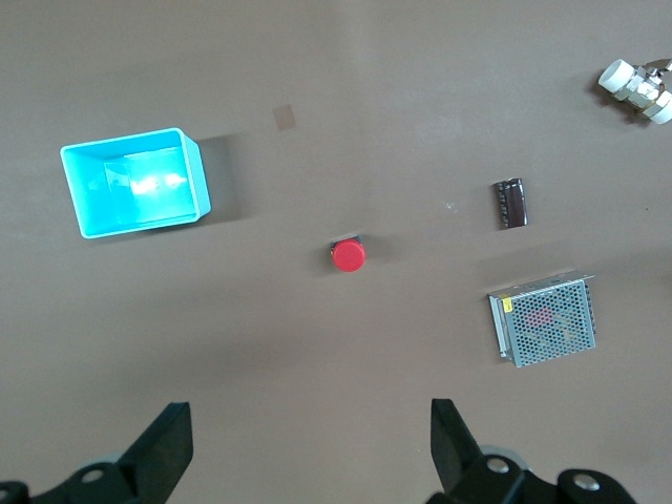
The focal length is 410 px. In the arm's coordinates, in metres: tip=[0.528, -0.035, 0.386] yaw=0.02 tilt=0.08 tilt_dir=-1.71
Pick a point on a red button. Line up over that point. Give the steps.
Red button: at (349, 254)
Spot straight below the gripper: (334, 263)
Offset right in the image ~ 0.018 m
Offset up in the image ~ 0.011 m
Image right, in the arm's axes = (cos(yaw), sin(yaw)) = (cos(0.02), sin(0.02)) = (1.000, 0.020)
Image up, in the arm's axes = (-sin(yaw), cos(yaw)) = (-0.020, 1.000)
Move = offset right * image right + offset up * image up = 0.018 * (1.000, 0.020) + 0.011 * (-0.020, 1.000) = (0.018, 0.011) m
New position = tip + move = (0.528, -0.035) + (0.018, 0.011) = (0.546, -0.024) m
Distance to move = sqrt(0.018**2 + 0.011**2) = 0.021 m
Already lined up (within 0.02 m)? 0.021 >= 0.02, so no
